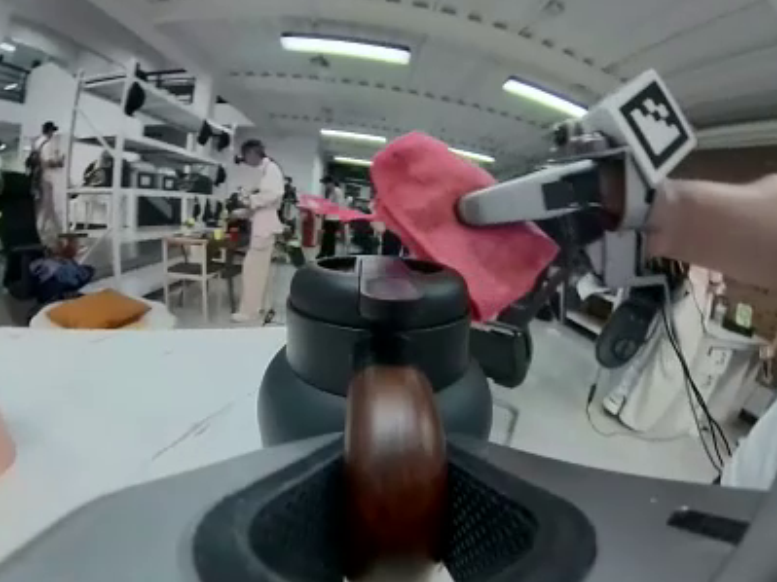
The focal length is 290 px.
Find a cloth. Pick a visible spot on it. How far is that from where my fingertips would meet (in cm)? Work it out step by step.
Where the fingertips would meet: pixel (405, 423), depth ≈ 11.0 cm
Cloth: pixel (421, 180), depth ≈ 21.5 cm
Ahead = object depth - fingertip depth = 21.5 - 11.0 = 10.5 cm
Right of the fingertips ≈ 2.0 cm
Down from the fingertips ≈ -13.6 cm
Total distance = √(ahead² + right² + down²) = √(10.5² + 2.0² + (-13.6)²) = 17.3 cm
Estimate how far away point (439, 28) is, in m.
2.136
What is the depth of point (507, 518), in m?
0.066
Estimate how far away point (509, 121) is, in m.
4.147
